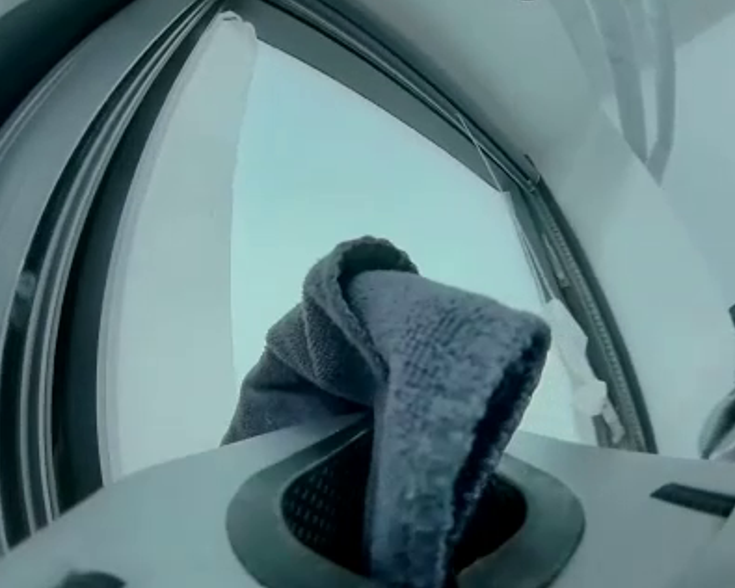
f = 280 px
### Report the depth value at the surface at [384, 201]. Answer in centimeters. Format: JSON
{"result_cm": 37.8}

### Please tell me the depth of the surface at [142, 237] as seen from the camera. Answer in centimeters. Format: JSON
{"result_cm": 14.8}

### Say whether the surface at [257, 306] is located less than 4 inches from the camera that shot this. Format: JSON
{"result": false}

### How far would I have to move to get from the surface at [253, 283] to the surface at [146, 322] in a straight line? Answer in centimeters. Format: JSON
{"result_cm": 8.9}

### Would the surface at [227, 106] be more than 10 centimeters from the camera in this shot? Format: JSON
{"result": true}

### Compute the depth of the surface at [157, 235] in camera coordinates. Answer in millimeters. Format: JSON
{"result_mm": 160}

